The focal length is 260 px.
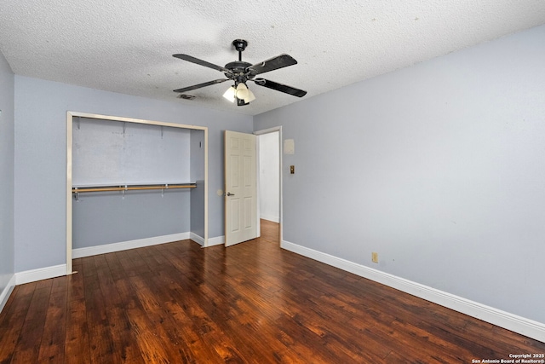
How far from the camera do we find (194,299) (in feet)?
8.69

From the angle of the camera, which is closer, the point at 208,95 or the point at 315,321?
the point at 315,321

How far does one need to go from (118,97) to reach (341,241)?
3.78 metres

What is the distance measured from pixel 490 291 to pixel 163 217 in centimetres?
470

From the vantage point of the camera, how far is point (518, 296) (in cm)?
211

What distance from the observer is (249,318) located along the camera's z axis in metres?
2.31

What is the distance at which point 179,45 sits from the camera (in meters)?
2.32

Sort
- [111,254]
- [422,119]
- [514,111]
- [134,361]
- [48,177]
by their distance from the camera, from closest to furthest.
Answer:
1. [134,361]
2. [514,111]
3. [422,119]
4. [48,177]
5. [111,254]

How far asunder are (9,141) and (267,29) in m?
3.05

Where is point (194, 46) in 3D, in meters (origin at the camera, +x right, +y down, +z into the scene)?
(-0.71, -1.23, 2.33)

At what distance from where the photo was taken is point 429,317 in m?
2.32

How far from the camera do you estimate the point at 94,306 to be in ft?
8.27

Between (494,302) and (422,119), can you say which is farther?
(422,119)

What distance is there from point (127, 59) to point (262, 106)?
7.36ft

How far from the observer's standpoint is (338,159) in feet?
11.5

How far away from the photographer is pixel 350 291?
284cm

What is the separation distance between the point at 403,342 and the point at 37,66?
14.4 feet

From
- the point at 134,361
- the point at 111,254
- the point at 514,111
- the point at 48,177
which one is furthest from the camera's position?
the point at 111,254

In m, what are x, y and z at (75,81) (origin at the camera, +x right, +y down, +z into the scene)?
(-2.48, -1.27, 3.22)

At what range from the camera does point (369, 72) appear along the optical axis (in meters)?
2.93

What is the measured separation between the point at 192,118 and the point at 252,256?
2518mm

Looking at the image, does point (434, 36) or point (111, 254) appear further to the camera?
point (111, 254)

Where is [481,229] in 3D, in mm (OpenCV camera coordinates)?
(1880, 429, 2299)
